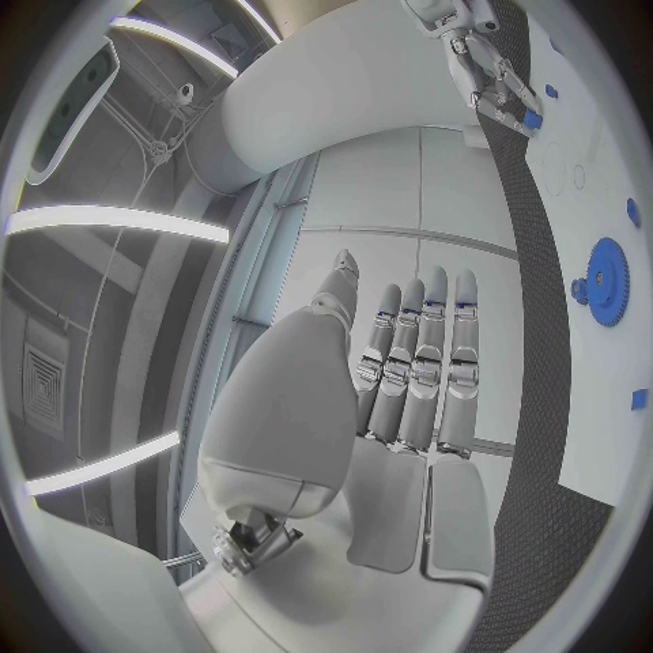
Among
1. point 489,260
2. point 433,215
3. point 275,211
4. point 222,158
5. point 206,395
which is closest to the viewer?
point 489,260

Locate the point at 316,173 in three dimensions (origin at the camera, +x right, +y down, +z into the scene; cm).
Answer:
(-13.2, -103.6, 133.4)

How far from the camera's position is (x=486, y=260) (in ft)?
2.442

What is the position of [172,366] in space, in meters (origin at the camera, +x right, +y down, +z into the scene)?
(-1.392, 0.265, 1.242)

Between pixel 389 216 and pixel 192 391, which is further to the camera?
pixel 192 391

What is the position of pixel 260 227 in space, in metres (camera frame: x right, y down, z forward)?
(-0.728, -0.822, 1.694)

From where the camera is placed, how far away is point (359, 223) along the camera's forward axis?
42.06 inches

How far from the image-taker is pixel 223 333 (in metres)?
1.539

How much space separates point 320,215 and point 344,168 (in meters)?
0.398

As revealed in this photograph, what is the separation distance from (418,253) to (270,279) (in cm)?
125.6

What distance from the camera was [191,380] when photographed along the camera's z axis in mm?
1258

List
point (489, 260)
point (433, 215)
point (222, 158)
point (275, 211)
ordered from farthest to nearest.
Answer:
1. point (275, 211)
2. point (222, 158)
3. point (433, 215)
4. point (489, 260)

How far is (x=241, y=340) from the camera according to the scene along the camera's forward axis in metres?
1.607

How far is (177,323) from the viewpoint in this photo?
1275mm

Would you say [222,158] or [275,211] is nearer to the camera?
[222,158]

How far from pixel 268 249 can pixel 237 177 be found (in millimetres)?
634

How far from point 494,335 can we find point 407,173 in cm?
95.1

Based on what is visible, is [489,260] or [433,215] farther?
[433,215]

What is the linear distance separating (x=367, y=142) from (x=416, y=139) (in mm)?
393

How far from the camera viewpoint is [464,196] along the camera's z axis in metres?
0.831

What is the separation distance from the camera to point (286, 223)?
1699 millimetres

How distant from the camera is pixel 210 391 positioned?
4.773 ft

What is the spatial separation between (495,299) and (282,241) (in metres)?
1.701
